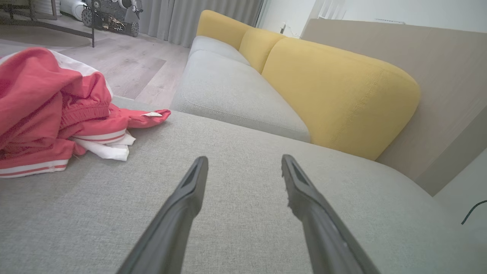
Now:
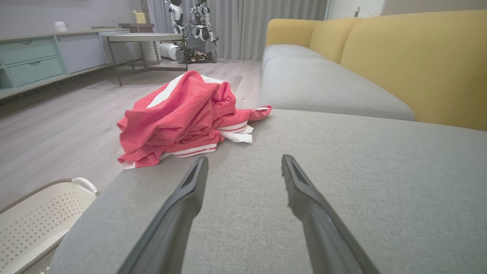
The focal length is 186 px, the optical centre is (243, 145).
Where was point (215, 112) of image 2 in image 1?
[68, 115]
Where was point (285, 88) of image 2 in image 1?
[200, 88]
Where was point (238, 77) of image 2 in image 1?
[160, 60]
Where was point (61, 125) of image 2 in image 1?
out of view
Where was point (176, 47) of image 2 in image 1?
[84, 5]
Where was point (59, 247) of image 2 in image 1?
out of view
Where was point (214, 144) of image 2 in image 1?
[63, 161]
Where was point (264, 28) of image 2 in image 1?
[198, 15]
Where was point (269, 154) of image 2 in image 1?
[146, 178]
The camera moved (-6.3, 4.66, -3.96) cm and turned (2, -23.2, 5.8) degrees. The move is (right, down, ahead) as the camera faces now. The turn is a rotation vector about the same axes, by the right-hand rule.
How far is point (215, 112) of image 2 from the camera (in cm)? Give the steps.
In image 1: (68, 115)
Lens distortion: too large to triangulate
Depth by eye ≈ 32.4 cm
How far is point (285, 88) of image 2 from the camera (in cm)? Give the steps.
In image 1: (200, 88)
Lens distortion: small
With the camera's turn undone = (200, 88) rotated by (-2, 23.2, -5.8) degrees = (271, 97)
Shift in x = 271 - 285 = -14 px
Pixels from centre = 271 - 243 = 28 px
Depth = (focal length · move right - pixels from centre · move ahead) / shift = (186 · (-6.3) - 28 · (-3.96)) / (-14) = (-1171.8 - (-110.88)) / (-14) = -1060.92 / (-14) = 75.8 cm
